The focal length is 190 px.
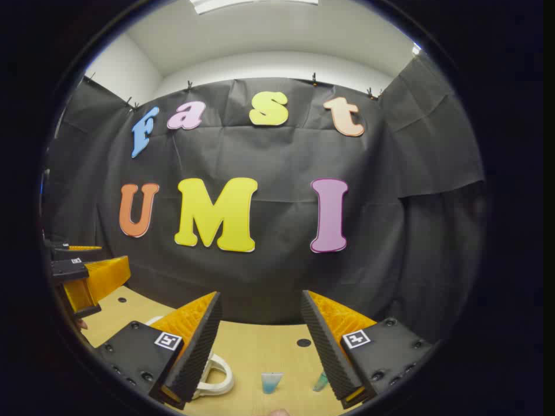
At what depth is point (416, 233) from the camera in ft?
2.577

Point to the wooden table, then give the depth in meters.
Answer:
[262, 348], 0.477 meters

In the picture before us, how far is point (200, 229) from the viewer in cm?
72.8

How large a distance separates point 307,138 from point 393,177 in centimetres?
54.7

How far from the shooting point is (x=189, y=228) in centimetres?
73.0

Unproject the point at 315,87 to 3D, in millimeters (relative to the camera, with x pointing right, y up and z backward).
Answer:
(261, 873, -921)

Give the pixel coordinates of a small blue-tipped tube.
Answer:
(271, 381)

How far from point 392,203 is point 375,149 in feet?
1.110

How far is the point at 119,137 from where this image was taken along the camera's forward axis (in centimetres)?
87.6

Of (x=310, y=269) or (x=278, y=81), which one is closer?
(x=310, y=269)

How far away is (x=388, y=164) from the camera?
2.916ft

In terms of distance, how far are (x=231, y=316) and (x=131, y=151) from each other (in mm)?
1234

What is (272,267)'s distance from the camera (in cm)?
69.1

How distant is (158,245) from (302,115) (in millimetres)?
1041

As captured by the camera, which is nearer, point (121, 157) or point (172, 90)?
point (121, 157)

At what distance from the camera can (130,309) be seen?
0.525 meters

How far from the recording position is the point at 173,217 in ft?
2.469

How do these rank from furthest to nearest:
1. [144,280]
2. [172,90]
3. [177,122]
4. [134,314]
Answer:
[172,90]
[177,122]
[144,280]
[134,314]

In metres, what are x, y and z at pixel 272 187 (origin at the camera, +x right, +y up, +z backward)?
(-0.021, 0.097, -0.763)
